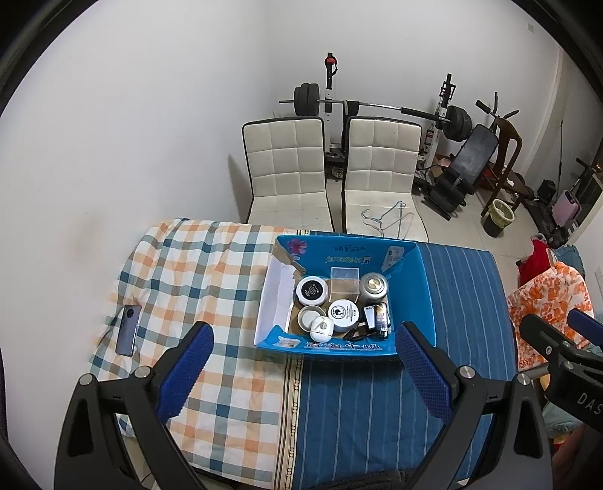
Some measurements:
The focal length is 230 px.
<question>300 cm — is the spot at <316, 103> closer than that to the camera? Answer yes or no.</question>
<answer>Yes.</answer>
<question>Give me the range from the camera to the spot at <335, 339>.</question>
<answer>47.5 cm.</answer>
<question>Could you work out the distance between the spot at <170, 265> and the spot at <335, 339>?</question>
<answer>49.4 cm.</answer>
